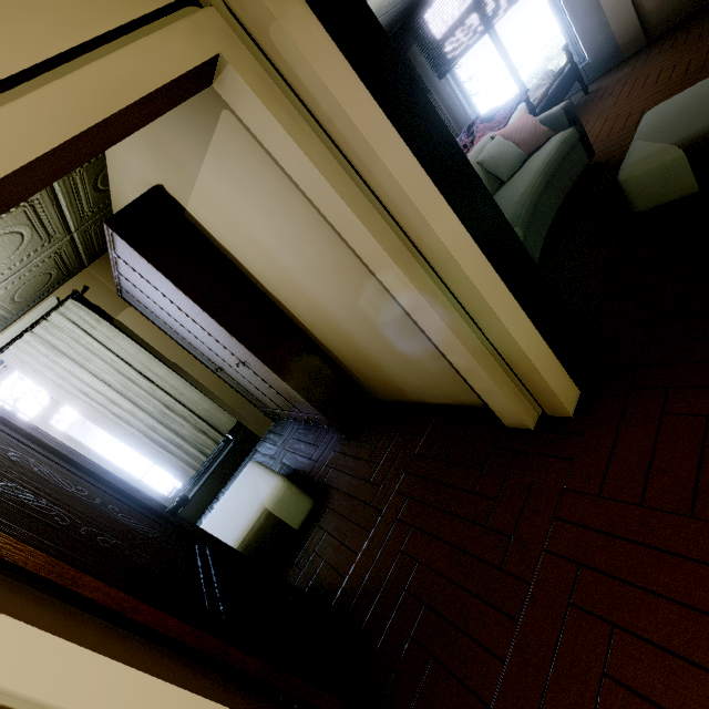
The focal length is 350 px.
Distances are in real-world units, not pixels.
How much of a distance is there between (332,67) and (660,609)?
2047 millimetres

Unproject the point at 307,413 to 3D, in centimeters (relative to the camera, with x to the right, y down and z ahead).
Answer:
(-44, 56, 333)

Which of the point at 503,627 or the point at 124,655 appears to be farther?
the point at 503,627

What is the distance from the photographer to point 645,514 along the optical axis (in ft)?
4.29

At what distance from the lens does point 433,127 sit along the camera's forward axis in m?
1.53

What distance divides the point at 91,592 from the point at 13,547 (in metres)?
0.23

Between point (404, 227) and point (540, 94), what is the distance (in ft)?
16.6

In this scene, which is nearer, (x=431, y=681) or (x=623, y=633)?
(x=623, y=633)

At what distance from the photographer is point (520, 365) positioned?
1.71 metres

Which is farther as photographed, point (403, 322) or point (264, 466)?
point (264, 466)

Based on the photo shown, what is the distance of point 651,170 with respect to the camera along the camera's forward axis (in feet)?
7.36

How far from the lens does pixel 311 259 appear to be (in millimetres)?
2080

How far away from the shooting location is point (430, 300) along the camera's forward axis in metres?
1.58

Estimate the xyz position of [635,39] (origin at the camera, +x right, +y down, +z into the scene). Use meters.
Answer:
(4.05, -4.54, 5.11)

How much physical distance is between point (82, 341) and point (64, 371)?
0.34 metres

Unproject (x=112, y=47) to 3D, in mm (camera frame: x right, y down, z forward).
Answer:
(-713, -906, 1045)

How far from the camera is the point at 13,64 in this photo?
35.0 inches

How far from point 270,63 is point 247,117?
192 millimetres

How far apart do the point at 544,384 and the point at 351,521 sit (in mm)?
1508

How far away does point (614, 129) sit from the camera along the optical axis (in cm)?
384

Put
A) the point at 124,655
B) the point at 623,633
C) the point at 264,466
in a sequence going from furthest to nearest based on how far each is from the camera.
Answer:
the point at 264,466 > the point at 623,633 > the point at 124,655

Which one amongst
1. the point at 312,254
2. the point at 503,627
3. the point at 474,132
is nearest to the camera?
the point at 503,627

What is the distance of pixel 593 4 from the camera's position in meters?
5.10
